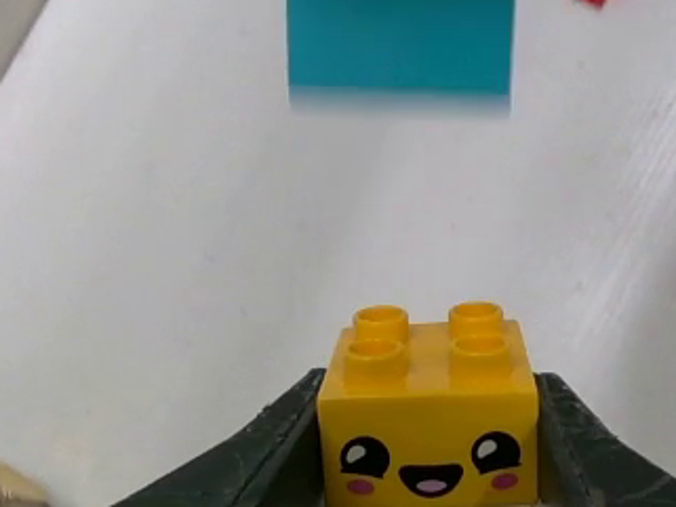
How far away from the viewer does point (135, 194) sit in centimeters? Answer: 47.0 cm
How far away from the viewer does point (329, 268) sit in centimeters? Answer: 40.7 cm
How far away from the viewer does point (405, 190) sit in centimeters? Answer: 40.0 cm
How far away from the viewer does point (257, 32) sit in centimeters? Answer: 46.4 cm
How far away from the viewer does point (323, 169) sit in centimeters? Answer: 42.3 cm
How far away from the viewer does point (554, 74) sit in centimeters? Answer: 38.3 cm
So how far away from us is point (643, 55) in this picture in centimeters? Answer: 36.7 cm
